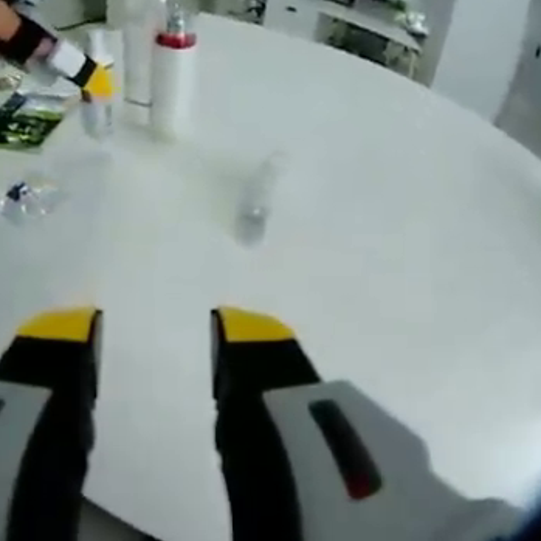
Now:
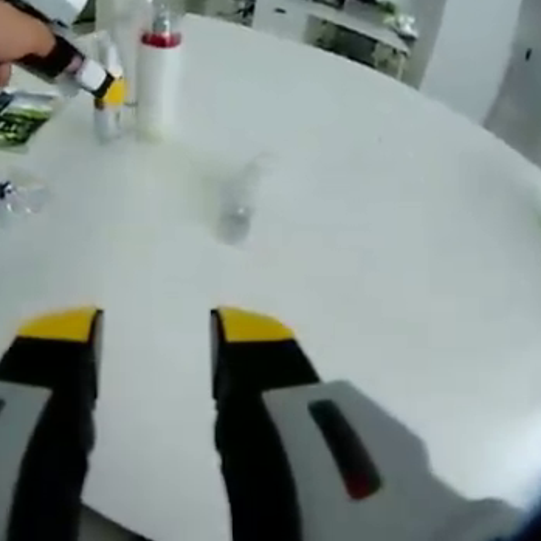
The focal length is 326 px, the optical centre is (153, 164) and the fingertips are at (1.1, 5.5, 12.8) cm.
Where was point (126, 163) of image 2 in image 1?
[141, 164]
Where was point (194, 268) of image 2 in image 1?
[203, 270]
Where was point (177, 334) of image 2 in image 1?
[180, 334]
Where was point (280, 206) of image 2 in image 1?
[292, 206]
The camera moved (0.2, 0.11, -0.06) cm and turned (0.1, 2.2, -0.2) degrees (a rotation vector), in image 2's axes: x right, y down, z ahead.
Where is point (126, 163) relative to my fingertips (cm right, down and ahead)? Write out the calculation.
In image 1: (141, 164)
Lens distortion: small
Corrected for the turn = (141, 164) rotated by (-0.1, -2.2, 0.2) degrees = (128, 165)
Disparity in x = 128 - 126 = 2 px, too small to triangulate
Depth by eye: about 35.7 cm
Right of the camera = (x - centre x) * depth / focal length = (126 - 153) * 35.7 / 326 = -3.0 cm
Down from the camera = (y - centre y) * depth / focal length = (163 - 164) * 35.7 / 326 = -0.1 cm
From the fingertips = (right, down, depth) - fingertips = (-3.0, -0.1, 35.7) - (1.1, 5.5, 12.8) = (-4.1, -5.6, 22.9) cm
If I closed now, would that point be between the fingertips? no
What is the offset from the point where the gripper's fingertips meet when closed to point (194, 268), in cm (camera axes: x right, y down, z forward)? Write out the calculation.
In image 1: (203, 270)
Lens distortion: small
Corrected for the turn = (203, 270) rotated by (-0.1, -2.2, 0.2) degrees = (190, 270)
Disparity in x = 190 - 194 = -4 px, too small to triangulate
Depth by eye: about 25.3 cm
Right of the camera: about 3.4 cm
Down from the camera: about 8.5 cm
From the fingertips = (right, down, depth) - fingertips = (3.4, 8.5, 25.3) - (1.1, 5.5, 12.8) = (2.3, 3.0, 12.5) cm
If I closed now, would that point be between the fingertips? no
